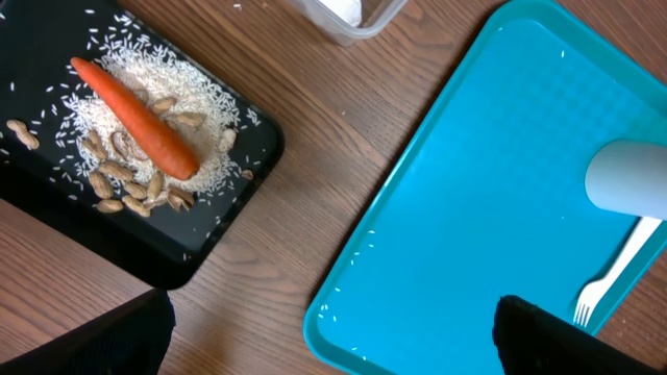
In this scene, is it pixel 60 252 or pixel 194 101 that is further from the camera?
pixel 60 252

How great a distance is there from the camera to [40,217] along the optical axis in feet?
0.942

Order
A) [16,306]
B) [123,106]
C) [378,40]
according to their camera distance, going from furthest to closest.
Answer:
[16,306]
[378,40]
[123,106]

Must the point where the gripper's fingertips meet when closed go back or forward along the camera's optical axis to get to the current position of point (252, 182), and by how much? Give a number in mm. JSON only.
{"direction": "forward", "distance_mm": 227}

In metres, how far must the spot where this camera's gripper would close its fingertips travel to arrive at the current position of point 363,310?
0.286

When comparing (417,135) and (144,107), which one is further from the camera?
(417,135)

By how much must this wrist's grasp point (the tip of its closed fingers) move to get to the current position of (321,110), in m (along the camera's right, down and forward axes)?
(-0.012, -0.107, 0.222)

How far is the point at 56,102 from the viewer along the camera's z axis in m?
0.292

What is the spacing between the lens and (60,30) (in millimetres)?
281

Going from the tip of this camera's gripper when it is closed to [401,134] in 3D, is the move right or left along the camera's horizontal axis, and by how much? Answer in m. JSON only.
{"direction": "right", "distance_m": 0.065}

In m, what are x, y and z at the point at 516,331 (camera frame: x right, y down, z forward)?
(0.046, 0.036, 0.085)

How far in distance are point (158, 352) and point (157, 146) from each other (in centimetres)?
22.7

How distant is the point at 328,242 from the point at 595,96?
30.4 centimetres

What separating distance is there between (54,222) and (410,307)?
34.8 centimetres

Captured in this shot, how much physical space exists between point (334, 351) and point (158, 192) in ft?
0.792

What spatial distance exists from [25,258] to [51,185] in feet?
0.270

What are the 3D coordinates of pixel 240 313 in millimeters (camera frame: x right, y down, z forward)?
(-100, 131, 355)

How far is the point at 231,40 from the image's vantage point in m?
0.297

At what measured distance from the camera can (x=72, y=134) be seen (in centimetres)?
29.8

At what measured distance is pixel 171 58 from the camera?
29.0 cm

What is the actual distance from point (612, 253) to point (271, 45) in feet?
1.386

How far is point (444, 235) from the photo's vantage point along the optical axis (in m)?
0.351

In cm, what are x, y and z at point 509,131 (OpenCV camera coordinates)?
(17.2, -5.7, 33.4)

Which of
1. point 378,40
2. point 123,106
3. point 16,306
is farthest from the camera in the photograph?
point 16,306

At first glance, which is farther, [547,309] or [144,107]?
[547,309]

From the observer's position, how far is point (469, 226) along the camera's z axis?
351mm

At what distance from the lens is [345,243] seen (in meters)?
0.347
